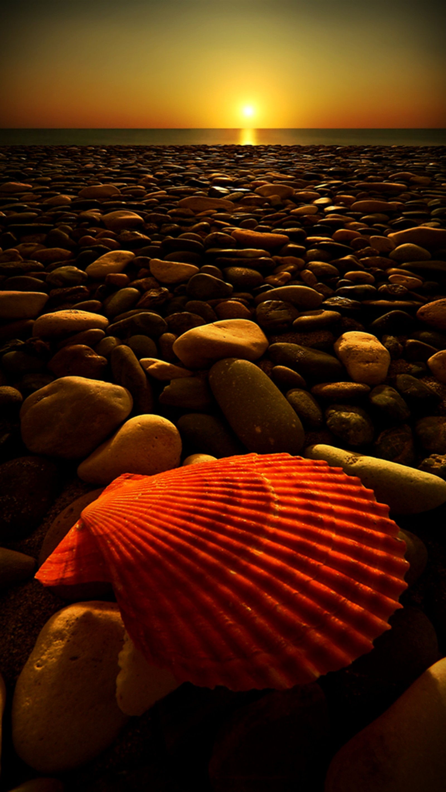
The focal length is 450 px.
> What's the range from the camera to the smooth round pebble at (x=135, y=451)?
About 4.9 inches.
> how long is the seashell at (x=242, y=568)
About 2.7 inches.
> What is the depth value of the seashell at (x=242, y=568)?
About 3.3 inches.
